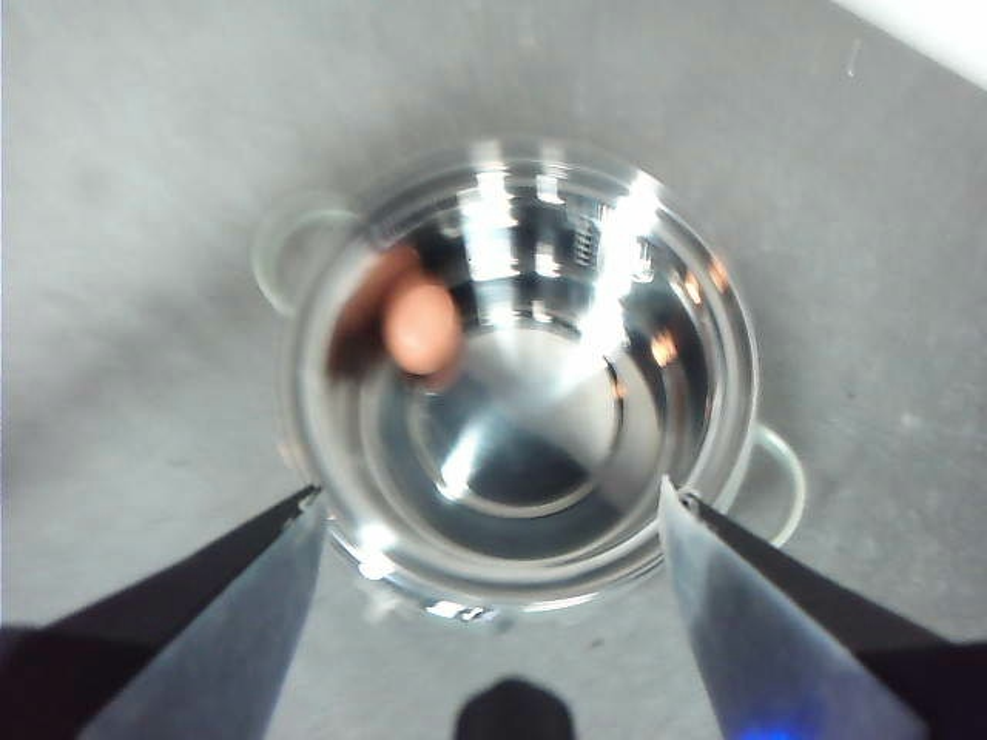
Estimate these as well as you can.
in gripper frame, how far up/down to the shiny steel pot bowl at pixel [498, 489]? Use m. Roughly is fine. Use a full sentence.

In the gripper frame, the vertical correction needed to align with the shiny steel pot bowl at pixel [498, 489] is 0.15 metres down.

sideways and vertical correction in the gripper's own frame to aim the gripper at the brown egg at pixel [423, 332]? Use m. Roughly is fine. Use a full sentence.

To center the brown egg at pixel [423, 332] on the tool axis, the gripper moves 0.05 metres to the left and 0.05 metres down.

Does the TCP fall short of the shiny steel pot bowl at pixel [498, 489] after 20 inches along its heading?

No

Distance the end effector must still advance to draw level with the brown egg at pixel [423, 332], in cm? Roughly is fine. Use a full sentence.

Along the tool axis, the brown egg at pixel [423, 332] sits beyond the tool tip by 26 centimetres.

